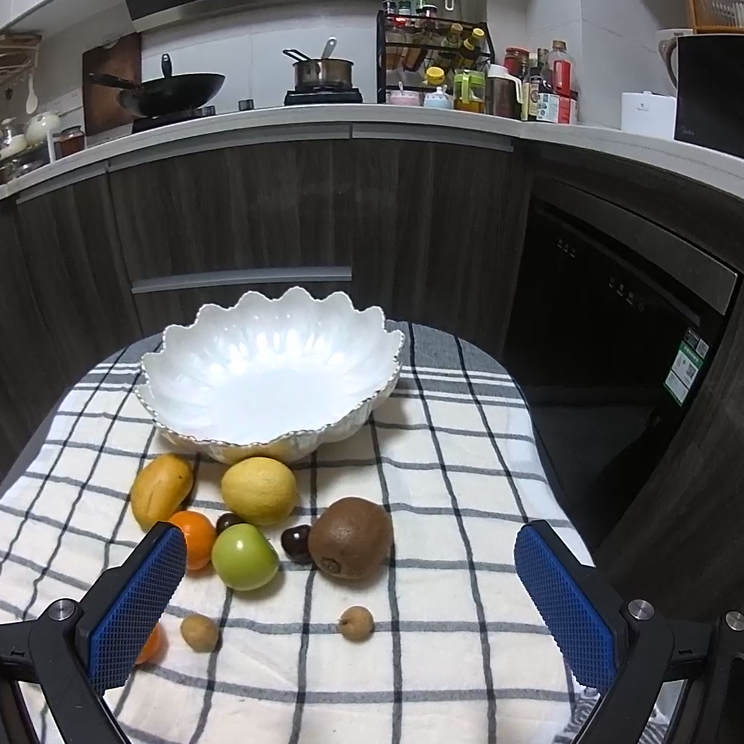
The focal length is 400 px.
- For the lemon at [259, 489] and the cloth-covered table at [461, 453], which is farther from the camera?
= cloth-covered table
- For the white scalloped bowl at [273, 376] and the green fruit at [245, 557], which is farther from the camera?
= white scalloped bowl
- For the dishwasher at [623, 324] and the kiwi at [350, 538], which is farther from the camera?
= dishwasher
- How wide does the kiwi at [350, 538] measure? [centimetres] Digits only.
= 6.2
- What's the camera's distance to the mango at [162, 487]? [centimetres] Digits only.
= 30.8
